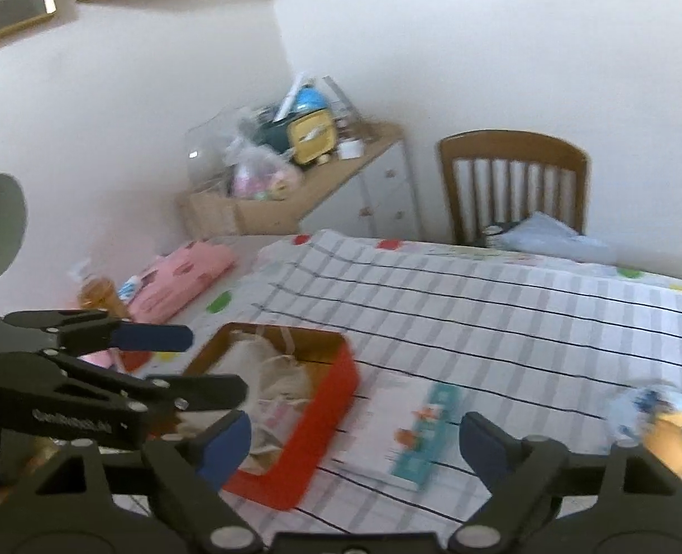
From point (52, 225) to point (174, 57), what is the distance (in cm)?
52.8

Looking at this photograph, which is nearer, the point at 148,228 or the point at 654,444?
the point at 654,444

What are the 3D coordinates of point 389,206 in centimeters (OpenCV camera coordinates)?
(14.0, -20.6, 120.1)

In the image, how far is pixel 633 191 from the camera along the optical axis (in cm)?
96.8

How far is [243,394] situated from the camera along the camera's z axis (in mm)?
194

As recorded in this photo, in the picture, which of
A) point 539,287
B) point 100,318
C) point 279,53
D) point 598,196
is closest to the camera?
point 100,318

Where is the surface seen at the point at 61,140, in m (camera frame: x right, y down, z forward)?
(-0.595, -0.309, 0.710)

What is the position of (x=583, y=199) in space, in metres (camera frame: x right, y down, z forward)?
(0.608, -0.212, 0.915)

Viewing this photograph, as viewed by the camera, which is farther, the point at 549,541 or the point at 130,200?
the point at 130,200

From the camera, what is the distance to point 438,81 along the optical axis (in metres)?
1.108

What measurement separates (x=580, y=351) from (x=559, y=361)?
1.19 inches

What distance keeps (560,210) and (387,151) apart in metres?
0.516

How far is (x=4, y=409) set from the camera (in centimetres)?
11.6

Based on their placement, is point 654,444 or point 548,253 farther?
point 548,253

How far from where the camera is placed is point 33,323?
20.1cm

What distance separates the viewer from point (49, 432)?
0.409 ft

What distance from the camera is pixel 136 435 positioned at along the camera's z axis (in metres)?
0.137

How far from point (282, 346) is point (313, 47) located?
3.650 ft

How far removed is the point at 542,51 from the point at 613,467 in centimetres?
116.2

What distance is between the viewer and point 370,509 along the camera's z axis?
0.321m

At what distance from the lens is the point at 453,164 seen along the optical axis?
1162 mm

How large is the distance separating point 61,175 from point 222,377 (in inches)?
31.84

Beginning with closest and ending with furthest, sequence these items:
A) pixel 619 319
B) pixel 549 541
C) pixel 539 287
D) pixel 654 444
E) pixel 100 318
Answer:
pixel 549 541
pixel 100 318
pixel 654 444
pixel 619 319
pixel 539 287
